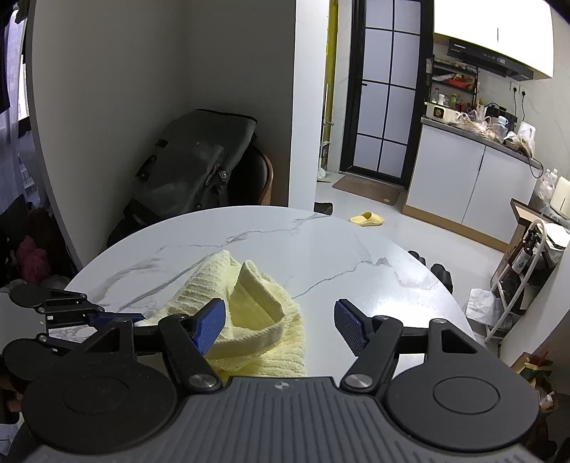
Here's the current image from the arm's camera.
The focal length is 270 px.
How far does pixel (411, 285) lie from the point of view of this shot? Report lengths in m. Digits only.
0.340
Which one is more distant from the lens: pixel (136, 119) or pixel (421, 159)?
pixel (421, 159)
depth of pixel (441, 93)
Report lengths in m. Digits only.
1.604
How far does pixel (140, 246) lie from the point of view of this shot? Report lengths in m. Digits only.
0.393
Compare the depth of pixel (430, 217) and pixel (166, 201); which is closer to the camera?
pixel (166, 201)
